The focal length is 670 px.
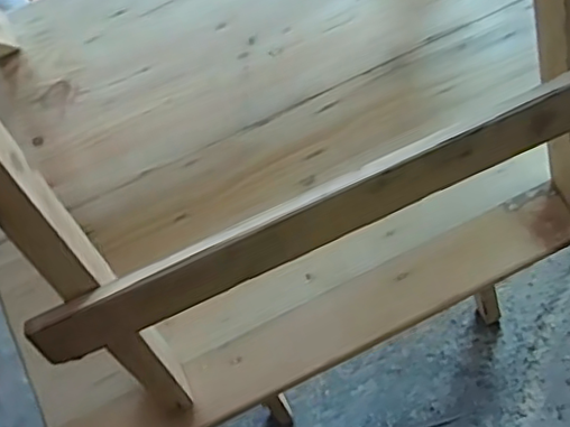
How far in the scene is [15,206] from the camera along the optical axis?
524 mm

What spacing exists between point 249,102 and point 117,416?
0.388m

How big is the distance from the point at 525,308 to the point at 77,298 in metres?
1.129

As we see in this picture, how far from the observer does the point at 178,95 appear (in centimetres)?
83.0

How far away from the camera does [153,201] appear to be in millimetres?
795

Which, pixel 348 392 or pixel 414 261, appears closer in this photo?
pixel 414 261

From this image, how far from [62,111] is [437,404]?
0.981 meters

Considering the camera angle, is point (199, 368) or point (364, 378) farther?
point (364, 378)

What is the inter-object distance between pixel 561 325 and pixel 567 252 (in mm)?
170

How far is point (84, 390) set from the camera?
0.719 m

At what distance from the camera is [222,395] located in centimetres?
72.0

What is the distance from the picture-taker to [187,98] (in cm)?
82.9

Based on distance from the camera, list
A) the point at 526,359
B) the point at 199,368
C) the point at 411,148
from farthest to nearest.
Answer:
the point at 526,359 > the point at 199,368 > the point at 411,148

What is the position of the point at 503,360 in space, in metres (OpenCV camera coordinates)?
(0.486, 0.327, 1.426)

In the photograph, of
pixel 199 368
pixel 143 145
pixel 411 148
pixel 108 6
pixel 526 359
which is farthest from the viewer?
pixel 526 359

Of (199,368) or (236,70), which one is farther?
(236,70)

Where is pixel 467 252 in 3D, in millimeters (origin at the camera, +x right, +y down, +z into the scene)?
(206, 45, 731)

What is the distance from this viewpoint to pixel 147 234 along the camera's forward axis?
78.8 cm

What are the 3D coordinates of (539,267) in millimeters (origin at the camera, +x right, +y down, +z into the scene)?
(584, 124, 1472)

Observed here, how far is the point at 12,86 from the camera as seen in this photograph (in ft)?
2.863

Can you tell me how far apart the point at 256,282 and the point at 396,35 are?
1.195 ft

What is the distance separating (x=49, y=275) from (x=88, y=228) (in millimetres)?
219

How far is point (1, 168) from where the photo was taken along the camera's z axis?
503 millimetres
